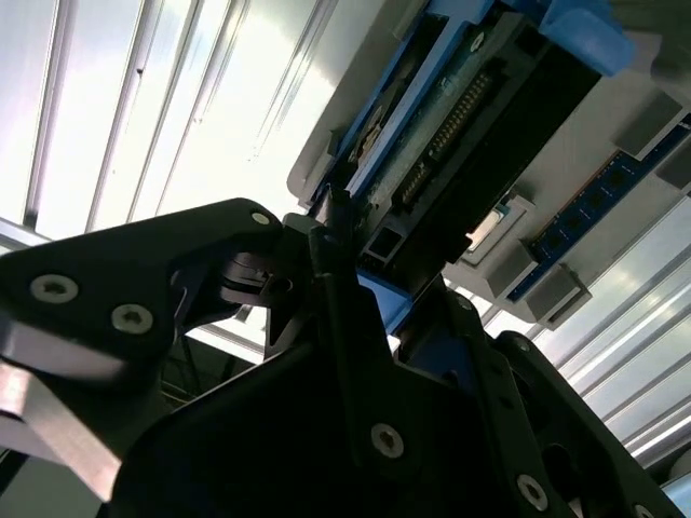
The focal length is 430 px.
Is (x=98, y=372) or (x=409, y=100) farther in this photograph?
(x=409, y=100)

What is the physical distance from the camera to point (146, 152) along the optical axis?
26.7cm

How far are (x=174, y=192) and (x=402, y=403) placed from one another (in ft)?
0.819

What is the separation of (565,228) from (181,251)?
0.241 metres

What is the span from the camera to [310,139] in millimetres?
253

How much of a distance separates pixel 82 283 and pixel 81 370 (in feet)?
0.048

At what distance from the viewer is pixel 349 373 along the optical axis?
0.239 ft

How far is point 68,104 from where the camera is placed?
0.253 m

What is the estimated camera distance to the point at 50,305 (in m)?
0.063

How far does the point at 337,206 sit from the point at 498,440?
86mm

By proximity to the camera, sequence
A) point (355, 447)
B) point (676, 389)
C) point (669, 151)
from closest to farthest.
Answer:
point (355, 447), point (669, 151), point (676, 389)

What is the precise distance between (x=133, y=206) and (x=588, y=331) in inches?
13.51

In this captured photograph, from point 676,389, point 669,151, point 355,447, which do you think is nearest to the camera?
point 355,447

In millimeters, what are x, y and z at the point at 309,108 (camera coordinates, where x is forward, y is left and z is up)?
(248, 20, 86)

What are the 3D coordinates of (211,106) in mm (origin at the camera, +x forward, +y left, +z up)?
(250, 78, 88)

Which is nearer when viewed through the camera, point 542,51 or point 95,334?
point 95,334

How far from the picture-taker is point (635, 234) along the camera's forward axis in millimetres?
274

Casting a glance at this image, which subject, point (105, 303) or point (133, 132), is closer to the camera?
point (105, 303)

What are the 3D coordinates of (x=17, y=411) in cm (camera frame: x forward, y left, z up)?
(6.7, 5.1, -2.4)

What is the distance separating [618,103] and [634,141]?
0.023 meters

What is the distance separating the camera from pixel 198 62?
0.238m

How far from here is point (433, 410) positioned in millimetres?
83

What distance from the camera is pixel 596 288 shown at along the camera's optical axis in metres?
0.303
